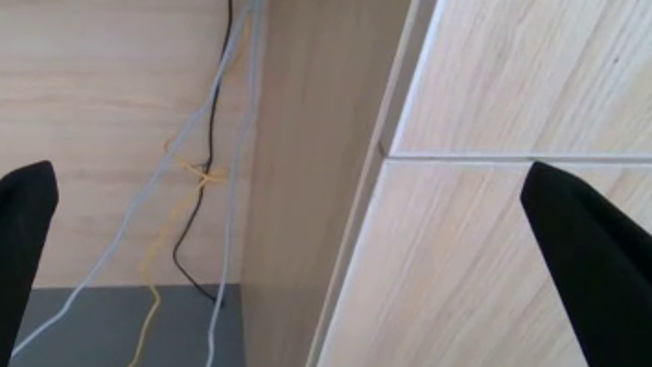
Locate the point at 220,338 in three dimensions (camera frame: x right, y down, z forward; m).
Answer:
(-0.226, 0.327, 1.237)

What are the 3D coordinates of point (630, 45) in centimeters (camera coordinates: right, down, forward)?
(16.7, -7.6, 36.0)

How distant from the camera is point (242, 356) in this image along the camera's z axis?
1223 millimetres

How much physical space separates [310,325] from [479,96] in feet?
1.02

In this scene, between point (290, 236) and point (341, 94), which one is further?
point (290, 236)

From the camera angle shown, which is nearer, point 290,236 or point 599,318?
point 599,318

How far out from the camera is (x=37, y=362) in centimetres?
112.5

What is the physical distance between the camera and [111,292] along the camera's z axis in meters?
1.25

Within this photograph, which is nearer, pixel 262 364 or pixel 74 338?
pixel 262 364

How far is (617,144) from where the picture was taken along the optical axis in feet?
1.37

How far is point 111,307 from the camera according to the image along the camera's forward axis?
123.0 centimetres

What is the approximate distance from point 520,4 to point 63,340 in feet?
3.70

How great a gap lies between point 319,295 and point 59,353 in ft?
2.72

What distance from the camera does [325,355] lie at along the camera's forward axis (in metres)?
0.57

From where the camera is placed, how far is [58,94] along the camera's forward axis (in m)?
0.92

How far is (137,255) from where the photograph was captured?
122.2 centimetres

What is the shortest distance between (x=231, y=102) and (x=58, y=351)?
63.0 cm

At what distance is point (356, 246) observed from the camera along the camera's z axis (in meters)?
0.46

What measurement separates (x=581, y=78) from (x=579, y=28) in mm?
35

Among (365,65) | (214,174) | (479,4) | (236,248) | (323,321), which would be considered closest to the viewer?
(479,4)

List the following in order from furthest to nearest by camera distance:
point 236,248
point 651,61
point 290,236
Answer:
point 236,248, point 290,236, point 651,61

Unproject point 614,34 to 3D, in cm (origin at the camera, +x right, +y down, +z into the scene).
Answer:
(15.5, -8.1, 35.3)

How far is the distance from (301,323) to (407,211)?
261 mm
